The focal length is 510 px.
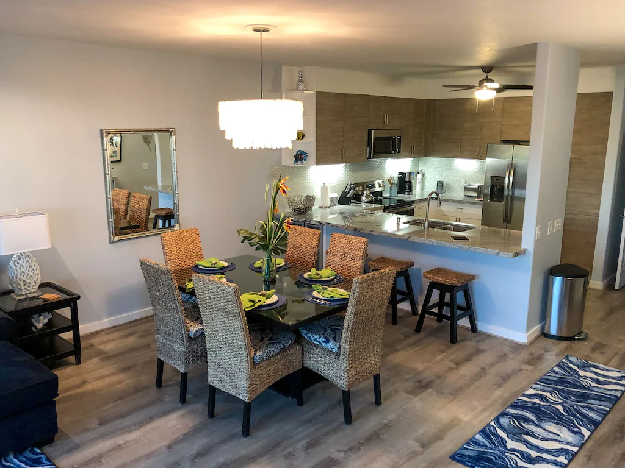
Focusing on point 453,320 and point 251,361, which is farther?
point 453,320

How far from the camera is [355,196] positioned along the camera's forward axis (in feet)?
23.3

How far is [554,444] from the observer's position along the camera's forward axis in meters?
3.12

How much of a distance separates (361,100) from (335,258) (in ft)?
9.78

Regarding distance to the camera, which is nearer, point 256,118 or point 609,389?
point 256,118

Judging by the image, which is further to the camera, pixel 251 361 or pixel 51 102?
pixel 51 102

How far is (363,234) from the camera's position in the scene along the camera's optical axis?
18.3 feet

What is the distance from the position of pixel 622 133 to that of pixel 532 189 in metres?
2.39

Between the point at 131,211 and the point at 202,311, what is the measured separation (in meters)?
2.14

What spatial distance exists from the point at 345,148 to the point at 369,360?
141 inches

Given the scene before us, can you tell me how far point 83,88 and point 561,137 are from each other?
4198mm

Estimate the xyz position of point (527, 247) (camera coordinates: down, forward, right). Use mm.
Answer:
(119, 4449, 1872)

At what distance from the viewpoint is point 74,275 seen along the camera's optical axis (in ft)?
15.0

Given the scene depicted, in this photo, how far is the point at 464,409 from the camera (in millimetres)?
3506

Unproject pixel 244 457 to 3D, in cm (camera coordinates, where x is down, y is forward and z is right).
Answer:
(131, 299, -40)

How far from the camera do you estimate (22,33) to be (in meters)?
3.90

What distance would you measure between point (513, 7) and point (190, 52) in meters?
3.09

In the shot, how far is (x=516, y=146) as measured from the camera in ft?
21.0

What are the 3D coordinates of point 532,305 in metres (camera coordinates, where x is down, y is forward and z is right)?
(0.65, 4.61, 1.98)

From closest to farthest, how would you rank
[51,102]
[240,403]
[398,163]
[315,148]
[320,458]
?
[320,458]
[240,403]
[51,102]
[315,148]
[398,163]

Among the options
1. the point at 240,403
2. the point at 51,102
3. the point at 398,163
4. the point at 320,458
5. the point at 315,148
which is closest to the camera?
the point at 320,458

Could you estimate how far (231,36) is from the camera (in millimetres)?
3814

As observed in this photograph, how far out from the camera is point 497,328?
4.77 meters
